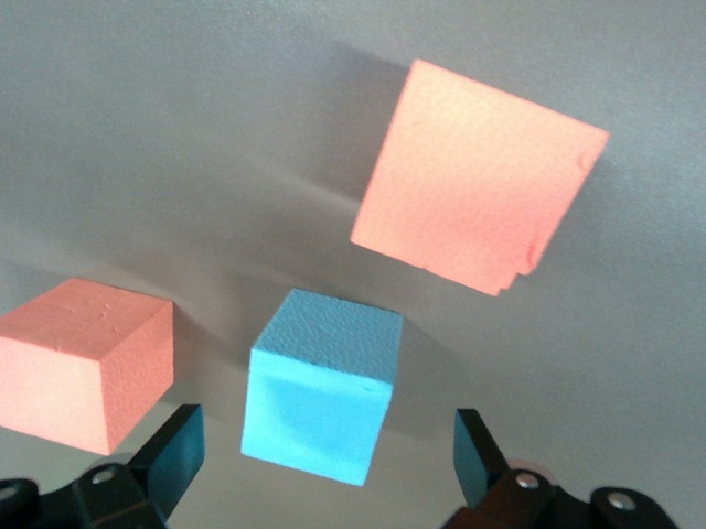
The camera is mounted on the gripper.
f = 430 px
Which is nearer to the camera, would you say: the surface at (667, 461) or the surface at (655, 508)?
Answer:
The surface at (655, 508)
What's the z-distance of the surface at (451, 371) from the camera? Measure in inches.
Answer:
~9.1 in
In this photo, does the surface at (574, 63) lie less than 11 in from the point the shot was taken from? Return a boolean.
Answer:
True
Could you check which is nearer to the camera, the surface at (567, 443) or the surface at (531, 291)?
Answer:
The surface at (531, 291)
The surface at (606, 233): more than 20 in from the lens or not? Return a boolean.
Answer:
False
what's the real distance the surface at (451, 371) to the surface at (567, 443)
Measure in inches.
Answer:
~3.1 in
